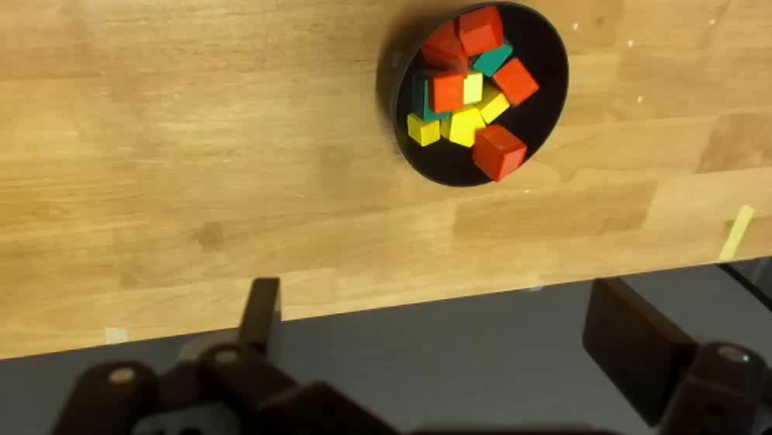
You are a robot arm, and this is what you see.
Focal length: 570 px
width of the red block at (499, 148): 52 mm
